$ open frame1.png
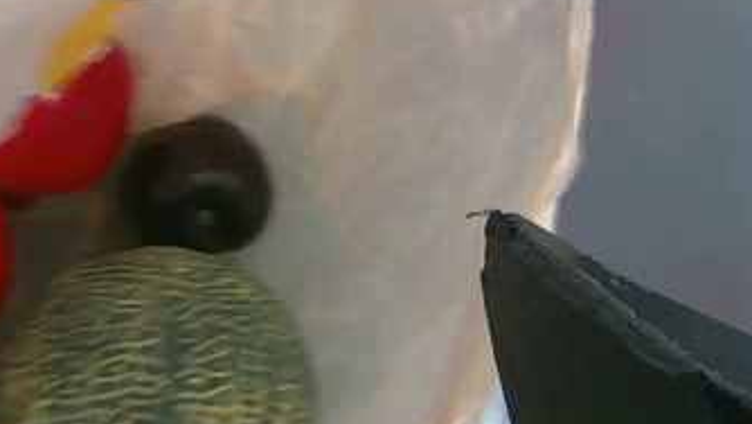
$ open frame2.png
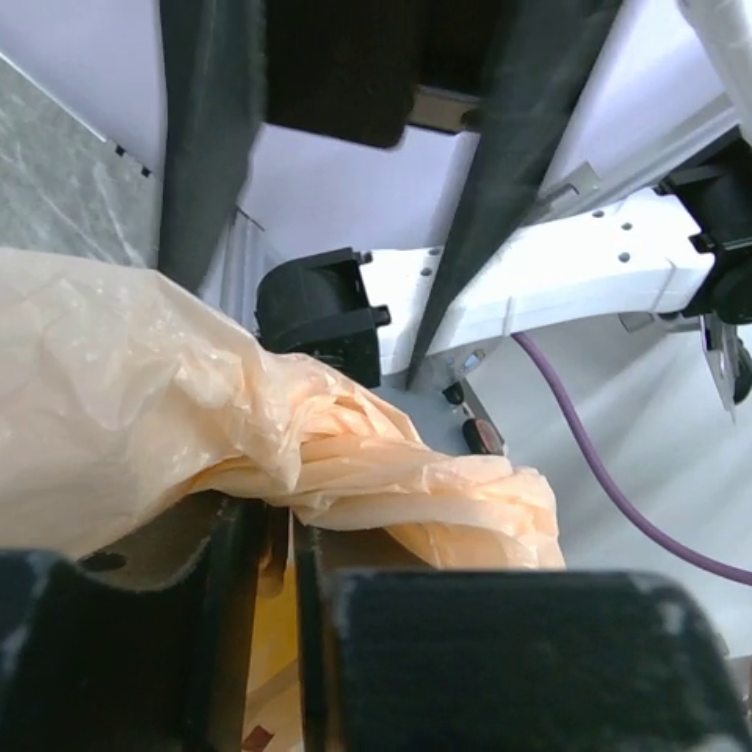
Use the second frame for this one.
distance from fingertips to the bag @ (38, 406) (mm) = 61
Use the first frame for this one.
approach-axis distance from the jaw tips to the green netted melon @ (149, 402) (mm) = 27
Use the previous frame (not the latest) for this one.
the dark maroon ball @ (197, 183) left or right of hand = left
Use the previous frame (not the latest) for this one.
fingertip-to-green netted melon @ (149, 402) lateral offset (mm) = left 31
